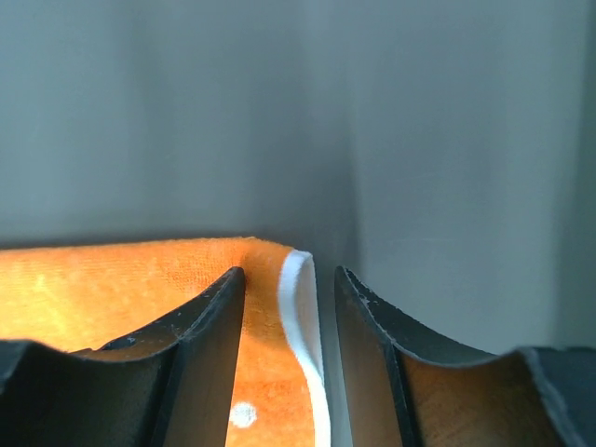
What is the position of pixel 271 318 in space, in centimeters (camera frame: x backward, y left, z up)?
(-14.4, 1.0, -3.6)

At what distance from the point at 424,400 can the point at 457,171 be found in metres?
0.112

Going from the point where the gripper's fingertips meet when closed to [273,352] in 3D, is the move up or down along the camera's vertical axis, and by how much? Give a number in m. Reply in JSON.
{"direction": "down", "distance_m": 0.032}

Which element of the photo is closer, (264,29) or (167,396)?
(167,396)

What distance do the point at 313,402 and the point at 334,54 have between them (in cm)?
14.0

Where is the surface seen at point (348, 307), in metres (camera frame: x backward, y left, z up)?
(-0.112, -0.016, -0.025)

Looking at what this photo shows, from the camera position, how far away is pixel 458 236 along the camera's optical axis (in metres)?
0.147

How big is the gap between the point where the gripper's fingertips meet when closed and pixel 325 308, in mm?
23

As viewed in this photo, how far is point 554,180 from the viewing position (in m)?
0.140

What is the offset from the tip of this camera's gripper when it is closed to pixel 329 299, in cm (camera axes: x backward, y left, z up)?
(-0.7, -1.7, -1.1)

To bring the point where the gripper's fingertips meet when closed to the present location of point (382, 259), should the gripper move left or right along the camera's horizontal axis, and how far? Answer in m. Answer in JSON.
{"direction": "right", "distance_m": 0.039}

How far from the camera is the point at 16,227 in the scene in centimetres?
16.3

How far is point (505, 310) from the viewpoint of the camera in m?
0.150

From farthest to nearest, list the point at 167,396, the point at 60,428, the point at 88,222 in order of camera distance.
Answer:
the point at 88,222, the point at 167,396, the point at 60,428

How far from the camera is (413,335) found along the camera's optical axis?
8.2cm

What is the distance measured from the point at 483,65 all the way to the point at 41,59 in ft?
0.578

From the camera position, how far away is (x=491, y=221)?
0.474 feet

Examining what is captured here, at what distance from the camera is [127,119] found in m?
0.150

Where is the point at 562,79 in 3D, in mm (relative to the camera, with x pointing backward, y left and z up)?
(-133, -98, 54)

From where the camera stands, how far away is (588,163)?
138 millimetres

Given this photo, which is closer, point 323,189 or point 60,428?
point 60,428

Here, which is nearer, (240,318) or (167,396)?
(167,396)

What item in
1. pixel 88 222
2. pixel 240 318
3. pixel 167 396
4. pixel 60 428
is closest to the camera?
pixel 60 428

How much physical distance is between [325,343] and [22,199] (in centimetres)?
14.8

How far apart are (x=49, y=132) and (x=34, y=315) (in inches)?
3.16

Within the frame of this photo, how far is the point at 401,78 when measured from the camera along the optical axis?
138mm

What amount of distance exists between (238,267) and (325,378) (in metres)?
0.066
